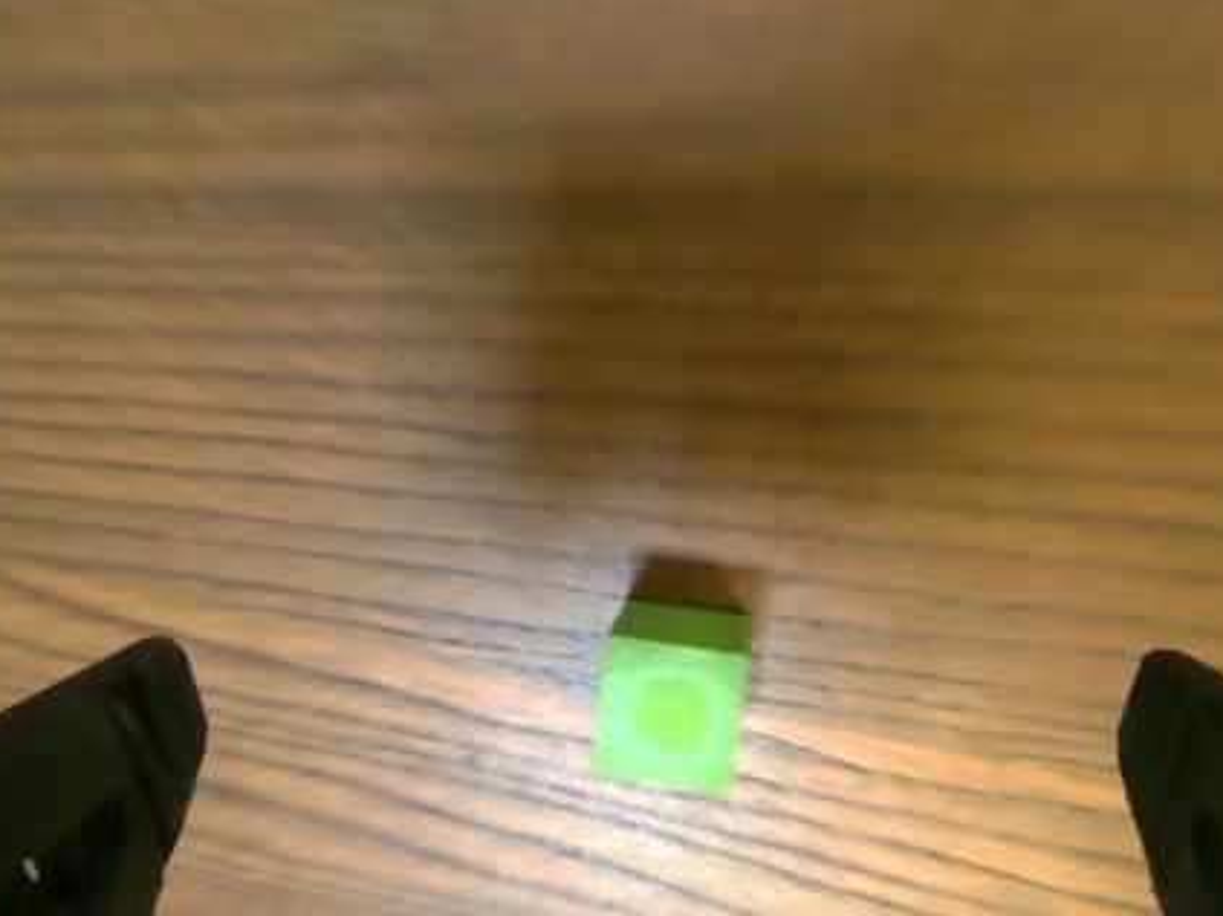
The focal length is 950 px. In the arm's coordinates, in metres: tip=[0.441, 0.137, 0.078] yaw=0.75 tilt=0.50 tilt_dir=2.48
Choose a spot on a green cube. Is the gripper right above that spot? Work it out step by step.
Green cube: pixel (675, 694)
Spot straight below the gripper: (701, 554)
Gap right in the image ≈ -0.003 m
Gap up in the image ≈ -0.023 m
Image right, in the arm's axes = (cos(yaw), sin(yaw)) = (cos(0.75), sin(0.75)) = (0.732, 0.682)
Image up, in the arm's axes = (-sin(yaw), cos(yaw)) = (-0.682, 0.732)
Move = gap right · image right + gap up · image up = -0.003 · (0.732, 0.682) + (-0.023) · (-0.682, 0.732) = (0.013, -0.019) m
Target = tip + move = (0.441, 0.137) + (0.013, -0.019) = (0.454, 0.118) m
Length of the move = √(0.013² + (-0.019)²) = 0.023 m
Lined up (within 0.02 m)? 0.023 ≥ 0.02, so no
